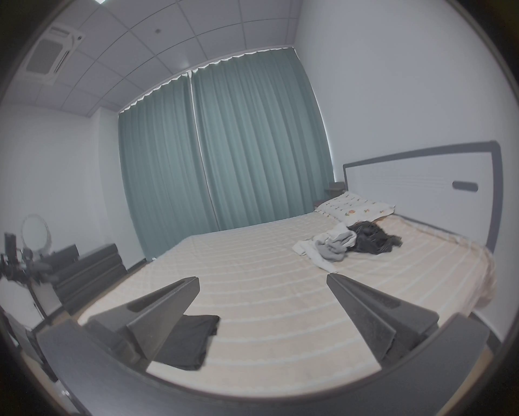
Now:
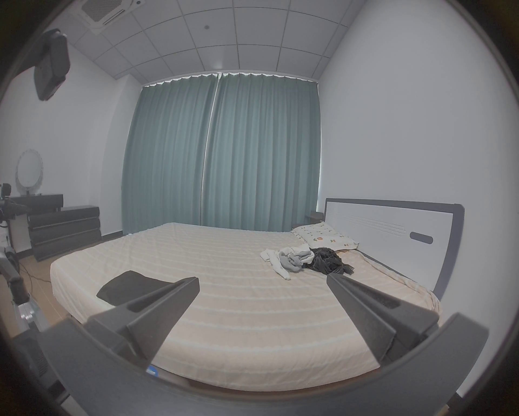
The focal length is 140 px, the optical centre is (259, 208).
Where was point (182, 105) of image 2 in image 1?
[163, 116]
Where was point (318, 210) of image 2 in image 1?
[337, 179]
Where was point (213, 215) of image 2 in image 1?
[229, 216]
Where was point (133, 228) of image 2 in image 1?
[154, 252]
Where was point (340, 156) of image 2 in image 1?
[346, 115]
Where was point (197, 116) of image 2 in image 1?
[181, 122]
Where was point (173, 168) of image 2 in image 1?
[174, 181]
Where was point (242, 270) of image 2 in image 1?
[278, 274]
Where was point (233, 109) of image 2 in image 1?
[216, 102]
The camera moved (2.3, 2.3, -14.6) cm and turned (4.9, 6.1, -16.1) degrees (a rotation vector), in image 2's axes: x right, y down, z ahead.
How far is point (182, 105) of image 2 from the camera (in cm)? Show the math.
Match in image 1: (163, 116)
Lens distortion: too large to triangulate
Depth: about 179.4 cm
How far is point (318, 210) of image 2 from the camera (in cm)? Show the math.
Match in image 1: (337, 179)
Lens distortion: too large to triangulate
Depth: about 196.5 cm
